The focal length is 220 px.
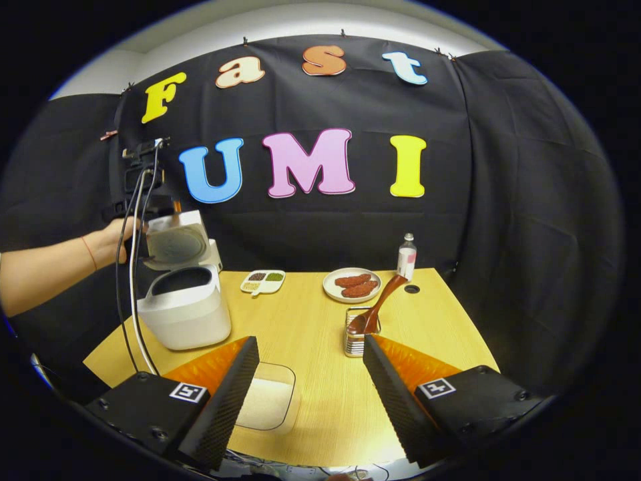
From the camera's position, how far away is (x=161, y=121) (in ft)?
2.131

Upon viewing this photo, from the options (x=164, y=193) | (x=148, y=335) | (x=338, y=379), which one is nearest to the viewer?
(x=338, y=379)

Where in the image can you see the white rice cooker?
[186, 313]

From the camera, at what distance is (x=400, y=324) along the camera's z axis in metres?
0.512

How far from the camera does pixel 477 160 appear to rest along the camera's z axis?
28.85 inches

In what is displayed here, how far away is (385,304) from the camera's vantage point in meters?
0.605

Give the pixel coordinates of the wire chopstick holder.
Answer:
[354,339]

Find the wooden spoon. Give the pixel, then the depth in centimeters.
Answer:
(376, 305), 44.5 centimeters

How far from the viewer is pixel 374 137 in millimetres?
753

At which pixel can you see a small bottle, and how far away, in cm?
(406, 257), 66.3 cm

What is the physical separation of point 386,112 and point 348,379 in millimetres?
1017

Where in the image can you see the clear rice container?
(267, 403)

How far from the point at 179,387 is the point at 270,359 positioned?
44.1cm

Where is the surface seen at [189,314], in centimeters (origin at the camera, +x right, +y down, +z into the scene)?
(-28.4, 18.2, 37.8)

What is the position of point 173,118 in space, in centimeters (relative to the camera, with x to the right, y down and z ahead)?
(-67.4, -66.1, 66.2)

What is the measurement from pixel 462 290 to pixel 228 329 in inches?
41.49

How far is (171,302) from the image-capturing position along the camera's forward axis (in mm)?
369

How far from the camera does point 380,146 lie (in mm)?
765

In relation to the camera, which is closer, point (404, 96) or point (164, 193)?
point (404, 96)

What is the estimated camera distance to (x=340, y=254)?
36.89 inches

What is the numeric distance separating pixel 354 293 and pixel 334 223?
35.8 centimetres

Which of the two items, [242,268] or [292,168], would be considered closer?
[292,168]
